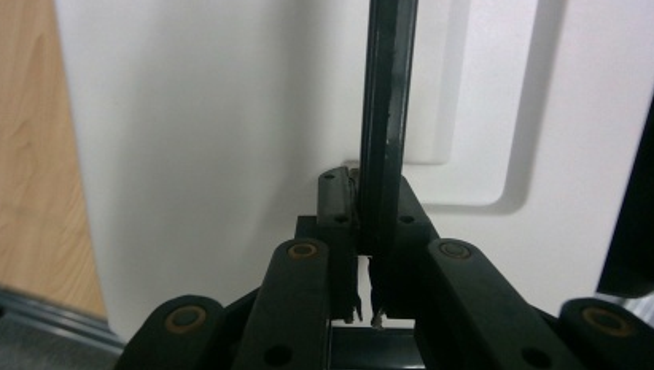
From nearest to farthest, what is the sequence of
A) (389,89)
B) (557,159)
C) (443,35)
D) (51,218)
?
(389,89), (443,35), (557,159), (51,218)

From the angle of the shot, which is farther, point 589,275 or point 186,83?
point 589,275

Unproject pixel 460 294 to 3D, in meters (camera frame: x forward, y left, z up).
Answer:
(0.061, -0.024, -0.020)

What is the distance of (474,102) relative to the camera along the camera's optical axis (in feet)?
0.52

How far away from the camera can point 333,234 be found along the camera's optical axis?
0.261 feet

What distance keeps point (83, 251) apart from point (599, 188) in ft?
1.31

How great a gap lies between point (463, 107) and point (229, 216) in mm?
123

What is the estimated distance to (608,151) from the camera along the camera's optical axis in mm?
165

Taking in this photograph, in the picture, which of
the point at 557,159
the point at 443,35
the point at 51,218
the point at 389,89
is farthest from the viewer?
the point at 51,218

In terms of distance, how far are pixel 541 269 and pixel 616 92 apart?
0.300 feet

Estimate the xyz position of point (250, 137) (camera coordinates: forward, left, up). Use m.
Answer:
(0.161, 0.035, 0.022)

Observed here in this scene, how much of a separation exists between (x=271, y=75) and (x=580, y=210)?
6.47 inches

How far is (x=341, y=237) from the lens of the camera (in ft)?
0.26

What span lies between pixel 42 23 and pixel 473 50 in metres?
0.33

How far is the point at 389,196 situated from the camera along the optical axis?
7.7cm

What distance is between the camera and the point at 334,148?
0.16m

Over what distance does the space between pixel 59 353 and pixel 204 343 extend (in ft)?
4.30

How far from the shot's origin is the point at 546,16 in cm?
14.2

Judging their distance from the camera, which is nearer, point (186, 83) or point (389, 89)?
point (389, 89)

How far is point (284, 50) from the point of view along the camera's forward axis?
0.479ft

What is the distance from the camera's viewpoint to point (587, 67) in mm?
151

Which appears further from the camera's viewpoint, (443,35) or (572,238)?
(572,238)

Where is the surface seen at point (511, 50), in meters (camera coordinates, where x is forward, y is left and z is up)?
(0.149, -0.080, 0.059)
